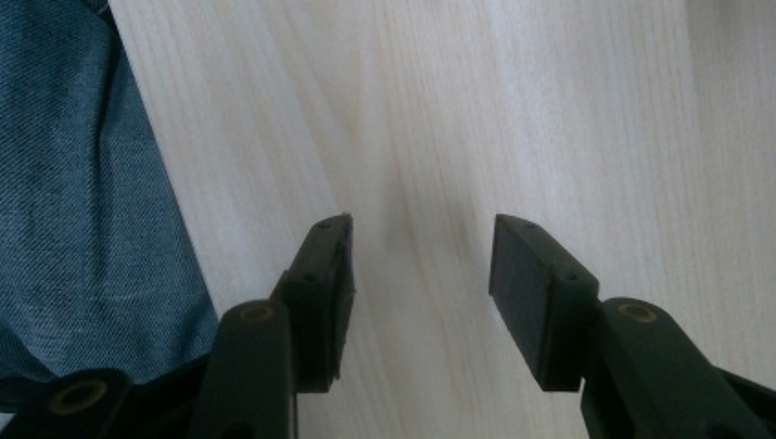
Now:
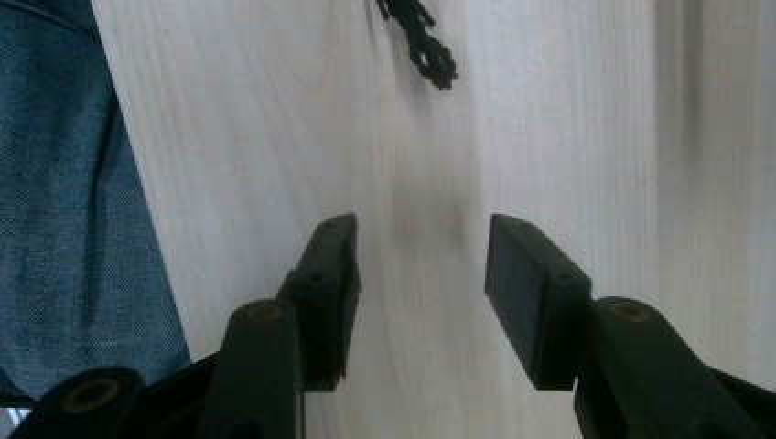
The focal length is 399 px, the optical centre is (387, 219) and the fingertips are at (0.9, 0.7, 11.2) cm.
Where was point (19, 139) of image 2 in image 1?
[18, 94]
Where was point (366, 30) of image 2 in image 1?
out of view
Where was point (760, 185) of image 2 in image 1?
out of view
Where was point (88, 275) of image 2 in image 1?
[97, 227]
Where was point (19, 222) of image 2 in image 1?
[23, 176]
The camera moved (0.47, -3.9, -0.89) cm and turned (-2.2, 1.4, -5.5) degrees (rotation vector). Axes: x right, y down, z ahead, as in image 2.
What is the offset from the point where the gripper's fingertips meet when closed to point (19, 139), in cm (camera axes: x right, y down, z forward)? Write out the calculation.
In image 1: (18, 94)
Lens distortion: small
Corrected for the turn = (18, 94) rotated by (2.2, -1.4, 5.5) degrees = (9, 37)
Disparity in y = 37 - 139 = -102 px
Pixels from centre = 37 - 219 = -182 px
Depth = (focal length * move down - pixels from centre * move ahead) / disparity = (399 * (-3.9) - (-182) * (-0.89)) / (-102) = (-1556.1 - 161.98) / (-102) = -1718.08 / (-102) = 16.8 cm
Right of the camera = (x - centre x) * depth / focal length = (19 - 387) * 16.8 / 399 = -15.5 cm
Down from the camera = (y - centre y) * depth / focal length = (139 - 219) * 16.8 / 399 = -3.4 cm
Offset = (right, down, depth) - fingertips = (-15.5, -3.4, 16.8) - (0.9, 0.7, 11.2) = (-16.4, -4.1, 5.6) cm
Between the fingers? no
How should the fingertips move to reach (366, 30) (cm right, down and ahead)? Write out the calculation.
In image 1: out of view, so can't triangulate
Depth by eye: about 11.7 cm
Right of the camera = (x - centre x) * depth / focal length = (366 - 387) * 11.7 / 399 = -0.6 cm
Down from the camera = (y - centre y) * depth / focal length = (30 - 219) * 11.7 / 399 = -5.5 cm
Offset = (right, down, depth) - fingertips = (-0.6, -5.5, 11.7) - (0.9, 0.7, 11.2) = (-1.5, -6.2, 0.5) cm
Between the fingers? no
